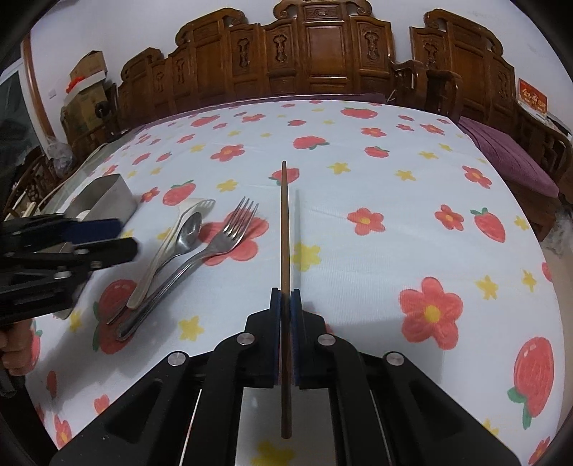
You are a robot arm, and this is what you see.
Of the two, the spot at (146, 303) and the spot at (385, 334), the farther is the spot at (146, 303).
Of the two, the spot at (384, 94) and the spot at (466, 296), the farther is the spot at (384, 94).
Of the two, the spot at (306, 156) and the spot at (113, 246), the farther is the spot at (306, 156).
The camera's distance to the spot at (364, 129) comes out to 323 millimeters.
